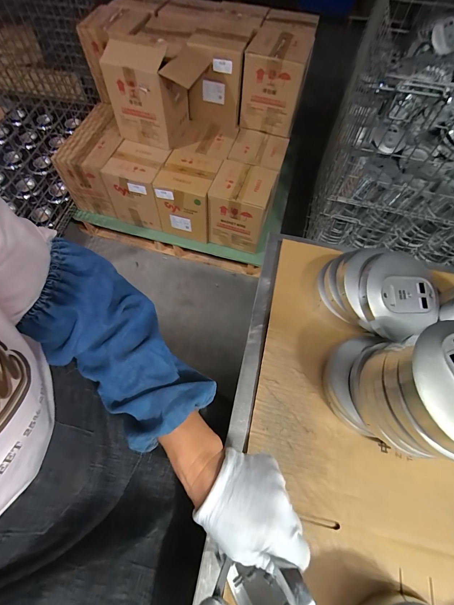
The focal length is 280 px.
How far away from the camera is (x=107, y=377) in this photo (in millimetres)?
283

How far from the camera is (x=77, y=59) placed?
1.241m

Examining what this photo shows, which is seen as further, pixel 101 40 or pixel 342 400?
pixel 101 40

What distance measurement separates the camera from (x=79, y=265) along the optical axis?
0.837ft

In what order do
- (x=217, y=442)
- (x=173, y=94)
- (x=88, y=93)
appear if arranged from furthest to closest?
(x=88, y=93) → (x=173, y=94) → (x=217, y=442)

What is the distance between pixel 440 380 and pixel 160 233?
1.184m

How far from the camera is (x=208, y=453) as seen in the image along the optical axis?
0.884ft

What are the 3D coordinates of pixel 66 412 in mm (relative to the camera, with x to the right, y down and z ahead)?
(-194, 133, 335)

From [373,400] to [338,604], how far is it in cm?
21.8

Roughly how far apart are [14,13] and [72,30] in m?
0.330

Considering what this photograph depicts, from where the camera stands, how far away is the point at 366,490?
360mm

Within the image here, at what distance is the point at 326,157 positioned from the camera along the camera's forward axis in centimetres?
127.0

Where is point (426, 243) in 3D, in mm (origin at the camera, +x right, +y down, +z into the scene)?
(766, -229, 1084)

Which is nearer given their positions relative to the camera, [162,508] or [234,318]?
[162,508]

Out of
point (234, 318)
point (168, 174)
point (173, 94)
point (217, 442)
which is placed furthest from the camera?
point (234, 318)

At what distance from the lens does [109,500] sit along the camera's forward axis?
344 millimetres

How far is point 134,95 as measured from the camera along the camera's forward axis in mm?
956

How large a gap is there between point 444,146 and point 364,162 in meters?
0.478

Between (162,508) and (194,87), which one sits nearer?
(162,508)

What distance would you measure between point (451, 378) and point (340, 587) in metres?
0.259

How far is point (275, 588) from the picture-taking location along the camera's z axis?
0.293 metres

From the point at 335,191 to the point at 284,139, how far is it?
33.4 centimetres

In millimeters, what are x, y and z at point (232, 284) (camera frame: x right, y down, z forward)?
(22, -82, 1262)
